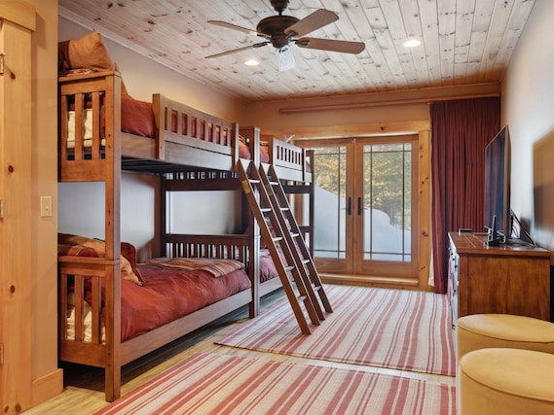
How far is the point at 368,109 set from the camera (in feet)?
19.0

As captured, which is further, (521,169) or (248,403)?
(521,169)

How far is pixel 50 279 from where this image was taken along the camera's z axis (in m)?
2.46

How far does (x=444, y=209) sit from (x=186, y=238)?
305cm

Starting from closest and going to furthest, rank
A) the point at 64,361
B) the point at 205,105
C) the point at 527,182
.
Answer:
the point at 64,361 → the point at 527,182 → the point at 205,105

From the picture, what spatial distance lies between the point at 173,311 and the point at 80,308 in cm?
66

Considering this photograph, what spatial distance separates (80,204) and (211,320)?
1.35 meters

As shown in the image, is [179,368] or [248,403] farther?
[179,368]

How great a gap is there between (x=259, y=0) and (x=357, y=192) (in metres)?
3.40

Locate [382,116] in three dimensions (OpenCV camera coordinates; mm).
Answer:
(1335, -1164, 5730)

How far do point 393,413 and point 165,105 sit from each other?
2.24 meters

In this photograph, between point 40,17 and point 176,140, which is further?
point 176,140

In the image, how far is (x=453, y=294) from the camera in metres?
3.56

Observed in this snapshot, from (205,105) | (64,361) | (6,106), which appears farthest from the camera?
(205,105)

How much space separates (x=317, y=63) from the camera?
14.7 feet

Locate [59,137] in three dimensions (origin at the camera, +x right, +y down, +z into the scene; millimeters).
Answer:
(-1263, -408, 2565)

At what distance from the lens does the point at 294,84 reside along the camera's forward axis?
209 inches

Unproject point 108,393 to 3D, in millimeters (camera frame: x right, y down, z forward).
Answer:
(-921, 1016, 2417)

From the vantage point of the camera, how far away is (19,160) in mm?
2253

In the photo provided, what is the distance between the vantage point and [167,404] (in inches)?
93.2

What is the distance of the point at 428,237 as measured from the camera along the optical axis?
5.56 metres

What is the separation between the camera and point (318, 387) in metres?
2.63

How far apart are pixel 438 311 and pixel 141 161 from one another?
3185 mm
